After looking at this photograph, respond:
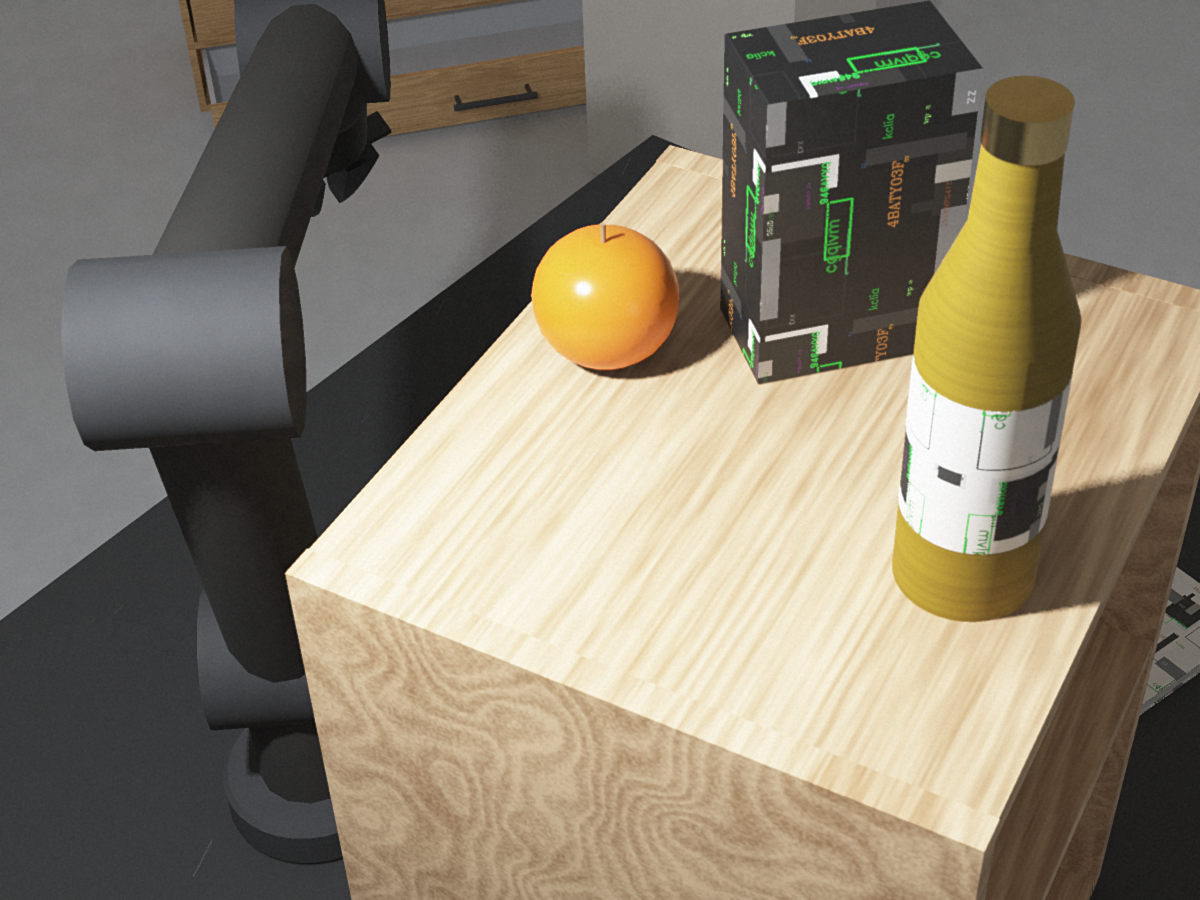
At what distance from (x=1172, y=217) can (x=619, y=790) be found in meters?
2.249

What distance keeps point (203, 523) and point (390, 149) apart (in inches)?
81.34

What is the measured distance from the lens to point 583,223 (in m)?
1.814

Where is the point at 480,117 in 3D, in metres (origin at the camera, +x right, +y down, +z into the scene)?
(-0.190, -0.529, 3.047)

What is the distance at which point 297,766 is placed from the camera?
1.253m

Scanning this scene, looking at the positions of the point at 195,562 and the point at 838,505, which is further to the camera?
the point at 195,562

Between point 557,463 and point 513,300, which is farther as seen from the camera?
point 513,300

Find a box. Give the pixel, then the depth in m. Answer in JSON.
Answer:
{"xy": [841, 183], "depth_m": 0.834}

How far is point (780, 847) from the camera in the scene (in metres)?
0.765

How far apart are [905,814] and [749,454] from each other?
8.12 inches

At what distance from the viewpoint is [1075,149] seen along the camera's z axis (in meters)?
2.965

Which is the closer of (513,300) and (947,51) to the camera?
(947,51)

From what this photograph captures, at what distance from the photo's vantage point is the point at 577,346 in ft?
2.890

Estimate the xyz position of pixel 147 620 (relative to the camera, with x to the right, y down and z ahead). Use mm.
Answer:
(-343, 129, 1453)

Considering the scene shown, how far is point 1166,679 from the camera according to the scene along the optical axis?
4.471 ft

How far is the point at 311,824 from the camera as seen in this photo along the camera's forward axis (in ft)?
4.154

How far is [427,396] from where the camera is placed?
1636 millimetres

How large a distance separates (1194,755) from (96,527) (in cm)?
150.9
